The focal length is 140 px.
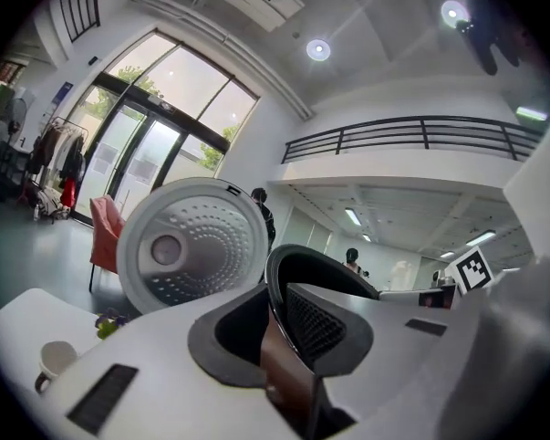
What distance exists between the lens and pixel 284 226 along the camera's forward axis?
4.045 m

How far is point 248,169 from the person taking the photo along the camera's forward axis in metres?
3.009

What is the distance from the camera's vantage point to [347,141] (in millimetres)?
2241

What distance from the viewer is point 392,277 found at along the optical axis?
14.426ft

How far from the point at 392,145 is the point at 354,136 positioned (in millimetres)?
776

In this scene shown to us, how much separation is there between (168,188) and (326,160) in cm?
256.2

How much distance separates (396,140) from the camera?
159.2 cm

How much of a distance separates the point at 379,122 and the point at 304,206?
10.262ft

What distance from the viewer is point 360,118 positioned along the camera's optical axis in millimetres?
2204

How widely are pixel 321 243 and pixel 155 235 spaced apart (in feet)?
19.884

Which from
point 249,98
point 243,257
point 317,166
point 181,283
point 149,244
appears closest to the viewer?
point 149,244

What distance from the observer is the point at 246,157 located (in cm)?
293.5

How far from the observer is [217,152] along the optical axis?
2.762 meters

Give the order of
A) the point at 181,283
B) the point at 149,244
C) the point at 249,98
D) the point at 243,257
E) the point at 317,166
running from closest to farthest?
the point at 149,244
the point at 181,283
the point at 243,257
the point at 317,166
the point at 249,98

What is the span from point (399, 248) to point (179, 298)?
6902mm

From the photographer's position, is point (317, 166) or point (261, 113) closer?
point (317, 166)

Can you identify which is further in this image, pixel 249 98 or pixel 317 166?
pixel 249 98

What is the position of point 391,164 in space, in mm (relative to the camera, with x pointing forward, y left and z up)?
(1433, -1564, 733)

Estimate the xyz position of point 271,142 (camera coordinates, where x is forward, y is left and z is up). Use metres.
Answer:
(3.247, 0.097, 1.984)

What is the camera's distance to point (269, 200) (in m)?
3.524

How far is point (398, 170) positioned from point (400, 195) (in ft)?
3.399

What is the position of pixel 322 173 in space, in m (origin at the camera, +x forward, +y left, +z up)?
(2.239, -0.822, 0.800)

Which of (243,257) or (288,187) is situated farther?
(288,187)
